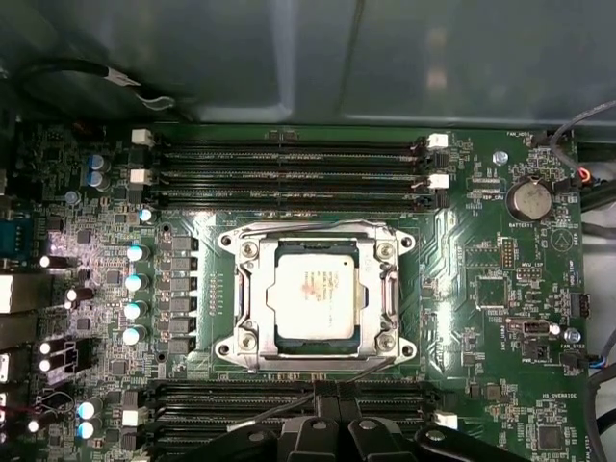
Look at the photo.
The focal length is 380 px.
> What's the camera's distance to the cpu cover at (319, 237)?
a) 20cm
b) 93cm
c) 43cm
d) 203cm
a
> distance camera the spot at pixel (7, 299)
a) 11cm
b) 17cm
b
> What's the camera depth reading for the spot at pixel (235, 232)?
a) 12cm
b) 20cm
b
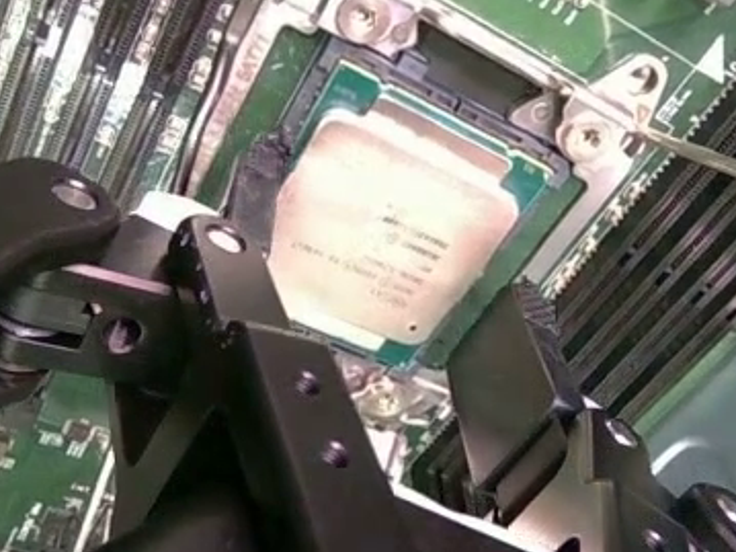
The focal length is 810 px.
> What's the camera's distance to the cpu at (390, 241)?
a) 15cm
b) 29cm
a
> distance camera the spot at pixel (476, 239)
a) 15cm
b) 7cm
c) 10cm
a
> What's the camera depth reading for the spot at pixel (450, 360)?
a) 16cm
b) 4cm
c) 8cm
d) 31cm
a
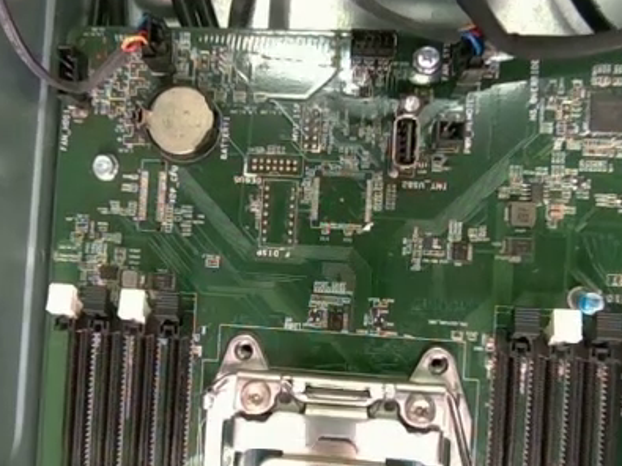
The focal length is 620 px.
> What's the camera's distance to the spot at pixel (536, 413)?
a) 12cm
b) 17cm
b
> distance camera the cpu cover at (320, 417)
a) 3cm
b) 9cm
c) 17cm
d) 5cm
c
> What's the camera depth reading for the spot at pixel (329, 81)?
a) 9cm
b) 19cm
b
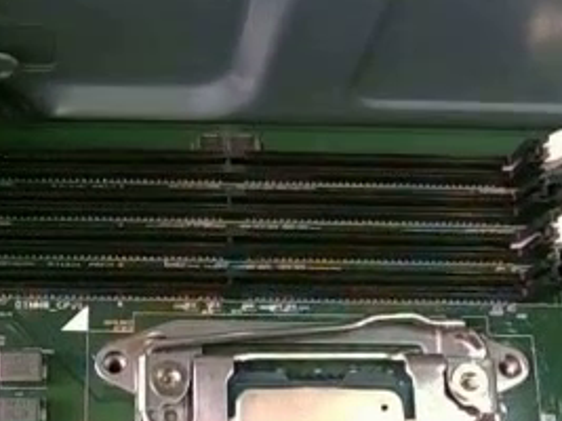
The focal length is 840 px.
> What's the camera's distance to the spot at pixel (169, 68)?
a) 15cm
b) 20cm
b
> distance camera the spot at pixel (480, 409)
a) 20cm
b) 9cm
a
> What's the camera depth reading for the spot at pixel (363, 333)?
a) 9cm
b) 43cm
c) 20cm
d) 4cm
c
